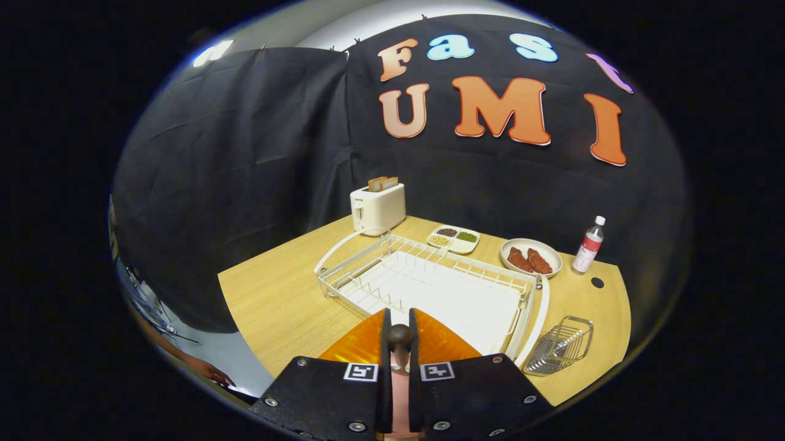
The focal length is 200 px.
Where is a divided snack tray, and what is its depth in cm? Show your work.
Location: (454, 237)
Edges: (430, 234), (477, 244)
Apparent size = sqrt((477 - 430)^2 + (244 - 234)^2) = 48 px
Physical size ≈ 15.2 cm
Depth = focal length * physical size / apparent size = 200 * 15.2 / 48 = 63.3 cm
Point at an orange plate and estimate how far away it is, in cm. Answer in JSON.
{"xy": [357, 344], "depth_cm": 8.8}
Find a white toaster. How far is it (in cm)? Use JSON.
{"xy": [377, 207], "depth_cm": 59.1}
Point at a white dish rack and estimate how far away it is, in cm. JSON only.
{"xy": [429, 282], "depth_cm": 43.3}
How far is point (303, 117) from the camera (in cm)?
74.8
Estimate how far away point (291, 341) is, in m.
0.269
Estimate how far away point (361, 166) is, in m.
1.007
